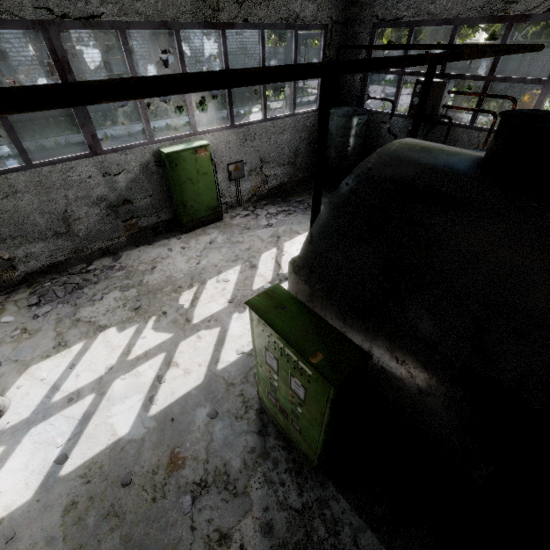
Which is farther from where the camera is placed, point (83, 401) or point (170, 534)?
point (83, 401)

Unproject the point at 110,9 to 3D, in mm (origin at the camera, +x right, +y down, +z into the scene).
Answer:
(-3429, -5523, 5832)

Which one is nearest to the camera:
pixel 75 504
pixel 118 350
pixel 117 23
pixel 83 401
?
pixel 75 504

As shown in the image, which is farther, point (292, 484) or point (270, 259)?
point (270, 259)

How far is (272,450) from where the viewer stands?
4.23 meters

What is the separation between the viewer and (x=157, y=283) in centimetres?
719

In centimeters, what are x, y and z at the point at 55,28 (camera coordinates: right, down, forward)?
(-431, -484, 551)

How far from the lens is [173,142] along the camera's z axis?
26.0 ft

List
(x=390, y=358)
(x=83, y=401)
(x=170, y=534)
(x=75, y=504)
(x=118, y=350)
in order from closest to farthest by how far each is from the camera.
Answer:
(x=390, y=358) → (x=170, y=534) → (x=75, y=504) → (x=83, y=401) → (x=118, y=350)

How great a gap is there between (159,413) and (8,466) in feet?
6.98

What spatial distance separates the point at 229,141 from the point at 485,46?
703 cm

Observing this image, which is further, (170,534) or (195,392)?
(195,392)

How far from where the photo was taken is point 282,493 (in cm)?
383

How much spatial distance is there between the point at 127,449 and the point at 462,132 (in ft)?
37.3

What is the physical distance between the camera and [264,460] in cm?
413

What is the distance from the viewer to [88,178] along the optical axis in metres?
7.02

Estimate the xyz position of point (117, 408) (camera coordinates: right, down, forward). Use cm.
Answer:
(-267, 226, 474)

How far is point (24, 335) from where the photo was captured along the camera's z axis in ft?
19.6

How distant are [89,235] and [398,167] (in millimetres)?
7909

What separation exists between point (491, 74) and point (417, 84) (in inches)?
71.3

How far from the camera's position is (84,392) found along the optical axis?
4.97 m

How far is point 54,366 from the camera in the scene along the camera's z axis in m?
5.37

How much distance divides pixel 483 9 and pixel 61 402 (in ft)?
42.0
